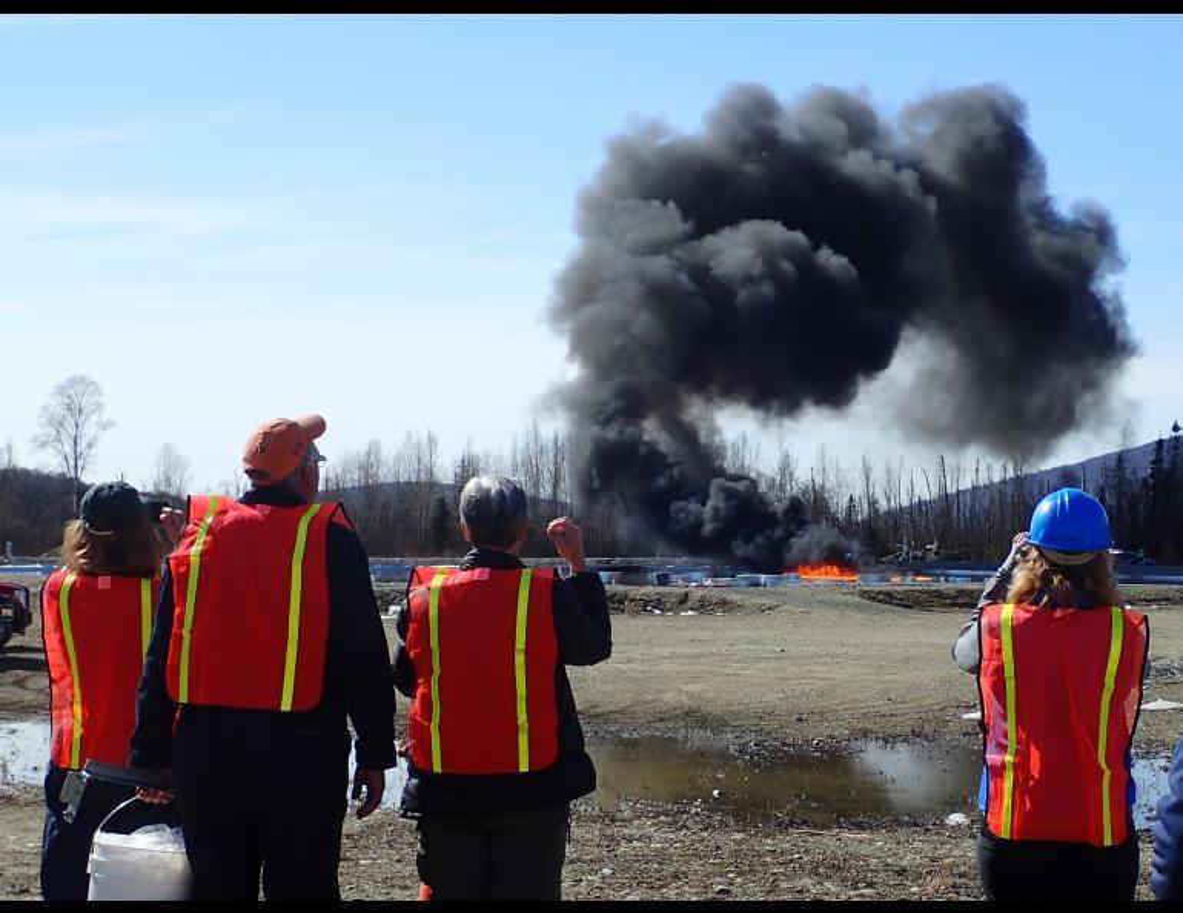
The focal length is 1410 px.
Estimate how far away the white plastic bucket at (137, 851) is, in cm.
380.3
